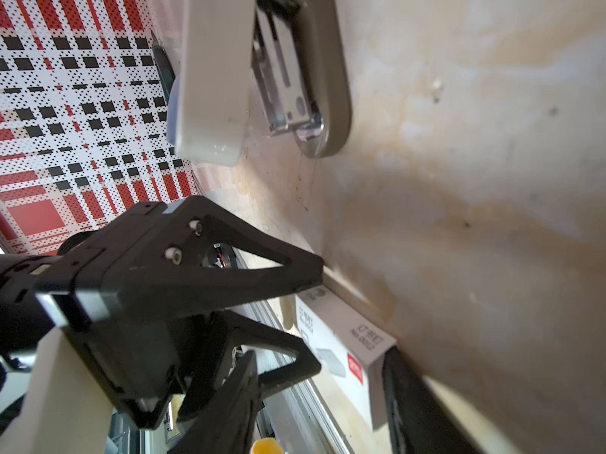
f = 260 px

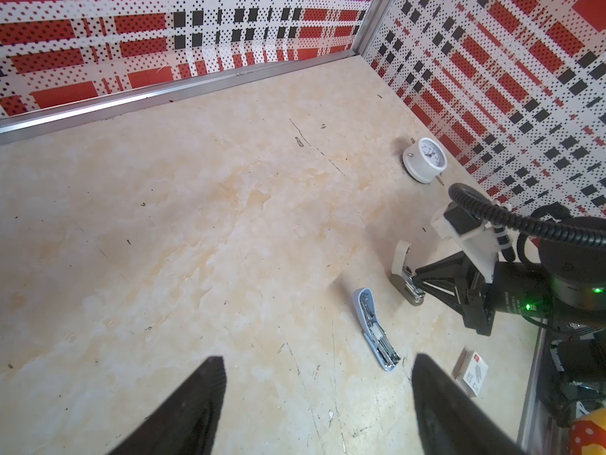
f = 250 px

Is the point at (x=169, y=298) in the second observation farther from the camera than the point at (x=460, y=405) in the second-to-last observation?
yep
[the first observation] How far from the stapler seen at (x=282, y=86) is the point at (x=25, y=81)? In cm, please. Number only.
72.7
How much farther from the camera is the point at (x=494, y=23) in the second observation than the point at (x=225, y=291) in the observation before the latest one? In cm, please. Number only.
42.2
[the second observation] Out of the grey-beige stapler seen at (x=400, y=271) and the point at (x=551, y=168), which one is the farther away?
point at (x=551, y=168)
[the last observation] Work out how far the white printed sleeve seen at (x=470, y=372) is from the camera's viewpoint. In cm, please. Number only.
36.7
